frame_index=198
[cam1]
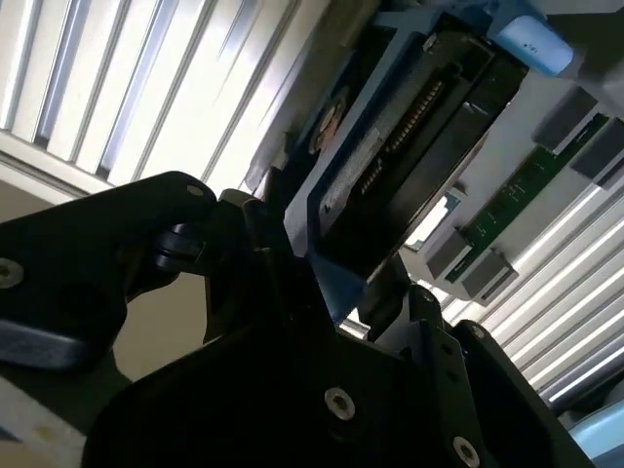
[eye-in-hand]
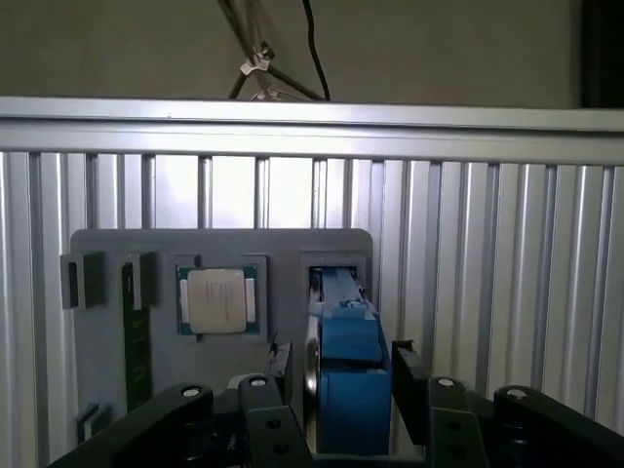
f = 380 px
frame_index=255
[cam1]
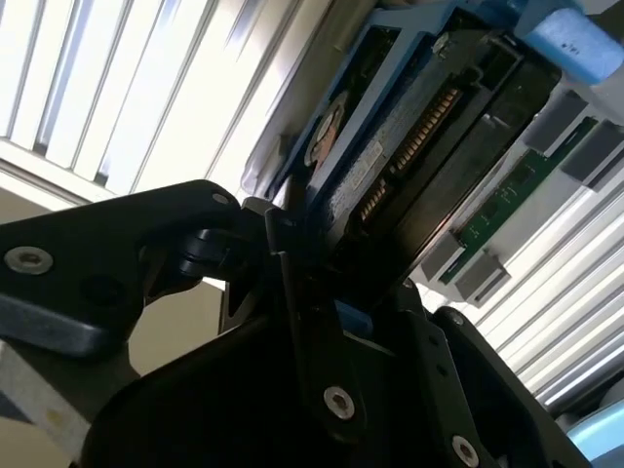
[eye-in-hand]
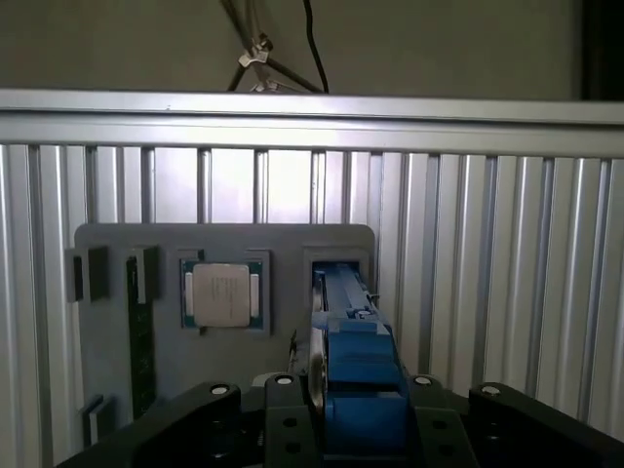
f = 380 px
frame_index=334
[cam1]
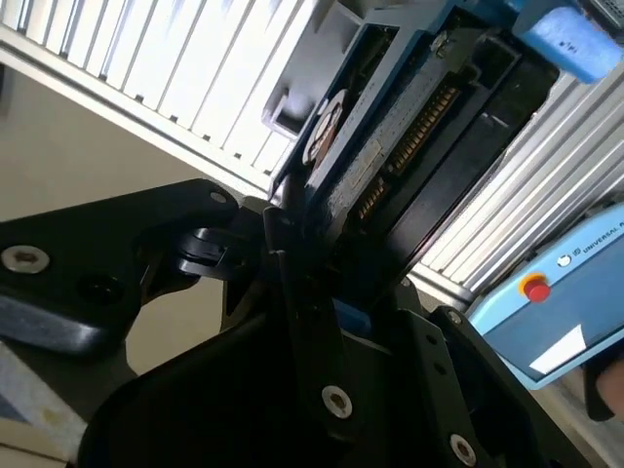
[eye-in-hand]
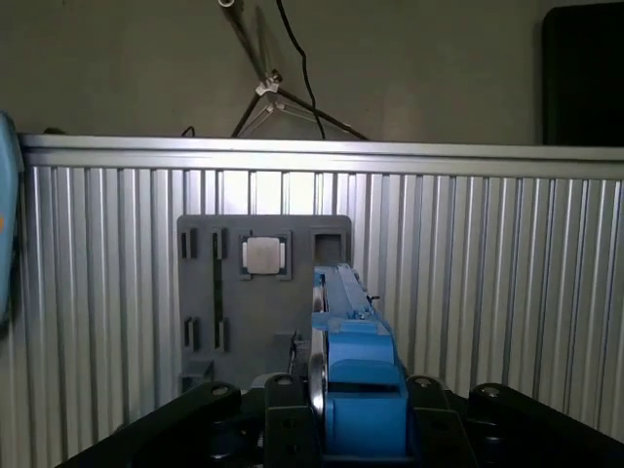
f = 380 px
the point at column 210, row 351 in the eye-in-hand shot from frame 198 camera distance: 10.3 inches
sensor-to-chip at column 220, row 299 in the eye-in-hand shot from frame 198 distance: 9.6 inches
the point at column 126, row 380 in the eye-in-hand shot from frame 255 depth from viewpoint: 9.6 inches
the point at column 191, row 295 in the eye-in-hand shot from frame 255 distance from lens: 9.8 inches
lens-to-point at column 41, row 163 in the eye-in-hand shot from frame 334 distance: 17.8 inches
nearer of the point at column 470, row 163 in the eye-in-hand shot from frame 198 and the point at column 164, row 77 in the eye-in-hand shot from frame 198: The point at column 470, row 163 in the eye-in-hand shot from frame 198
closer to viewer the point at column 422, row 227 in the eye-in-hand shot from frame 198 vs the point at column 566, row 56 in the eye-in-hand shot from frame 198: The point at column 422, row 227 in the eye-in-hand shot from frame 198
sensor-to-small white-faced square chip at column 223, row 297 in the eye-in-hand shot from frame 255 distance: 9.8 inches
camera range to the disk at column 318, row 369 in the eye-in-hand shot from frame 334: 4.3 inches
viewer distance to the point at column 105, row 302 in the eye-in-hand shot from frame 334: 18.4 inches
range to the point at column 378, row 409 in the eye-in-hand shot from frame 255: 3.8 inches
